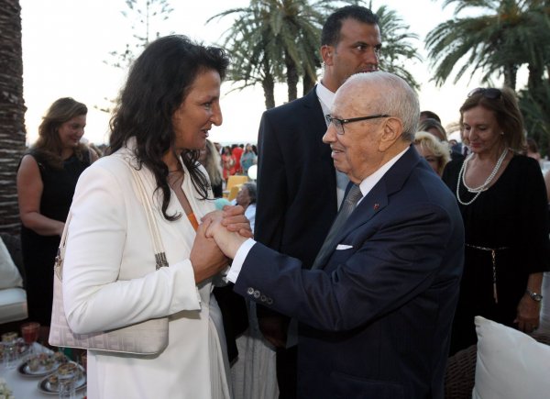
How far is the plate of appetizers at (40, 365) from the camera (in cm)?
245.7
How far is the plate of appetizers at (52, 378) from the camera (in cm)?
225.4
